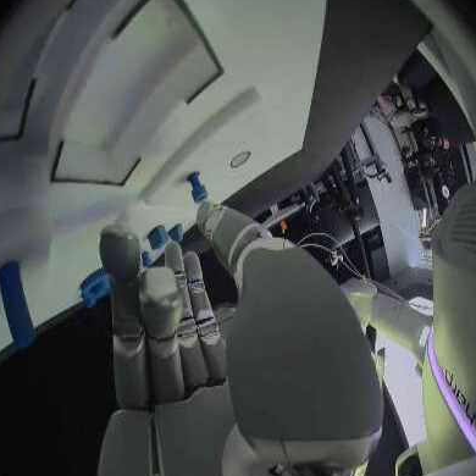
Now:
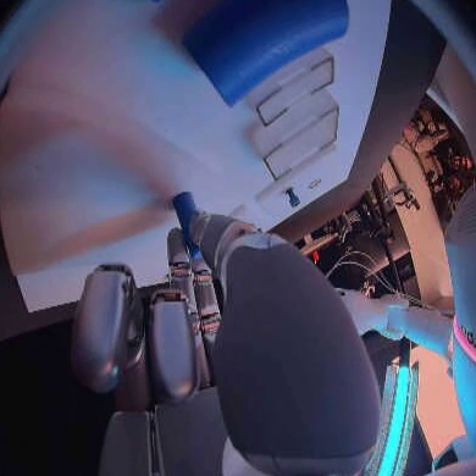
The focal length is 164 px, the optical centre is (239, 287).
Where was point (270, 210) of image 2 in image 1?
[181, 203]
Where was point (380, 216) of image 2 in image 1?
[348, 190]
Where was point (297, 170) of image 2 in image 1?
[189, 147]
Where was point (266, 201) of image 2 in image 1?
[163, 199]
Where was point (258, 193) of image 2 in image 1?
[141, 193]
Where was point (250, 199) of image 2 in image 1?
[134, 204]
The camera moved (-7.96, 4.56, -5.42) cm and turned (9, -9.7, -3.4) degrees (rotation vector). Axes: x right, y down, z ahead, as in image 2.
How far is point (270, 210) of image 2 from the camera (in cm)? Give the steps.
In image 1: (181, 203)
Lens distortion: too large to triangulate
Depth by eye ≈ 24.2 cm
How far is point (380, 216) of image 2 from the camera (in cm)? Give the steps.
In image 1: (348, 190)
Lens distortion: too large to triangulate
Depth by eye ≈ 49.7 cm
